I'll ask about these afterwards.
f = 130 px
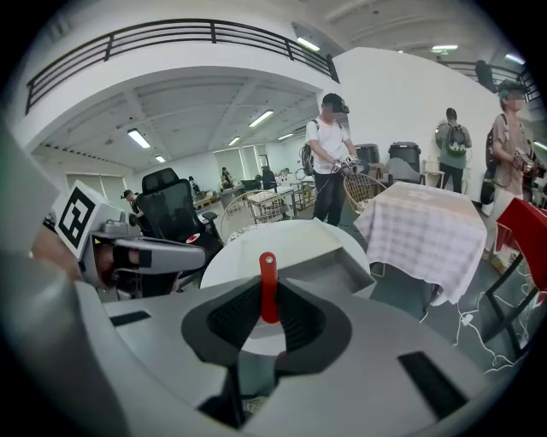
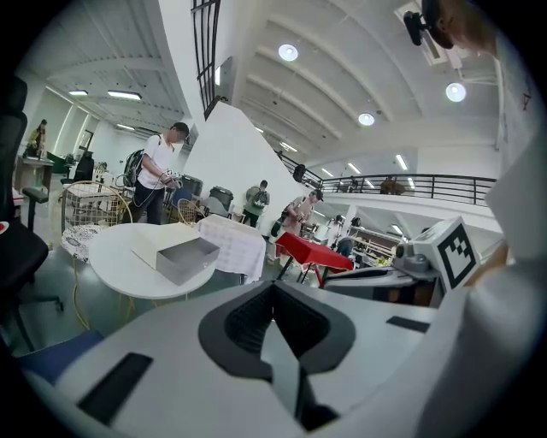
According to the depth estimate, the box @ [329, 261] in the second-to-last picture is 0.3 meters from the camera.
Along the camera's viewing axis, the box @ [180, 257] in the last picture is 0.3 meters out.
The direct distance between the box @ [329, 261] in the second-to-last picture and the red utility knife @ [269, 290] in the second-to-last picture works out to 0.2 meters.
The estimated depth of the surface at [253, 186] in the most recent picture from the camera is 3.9 meters.
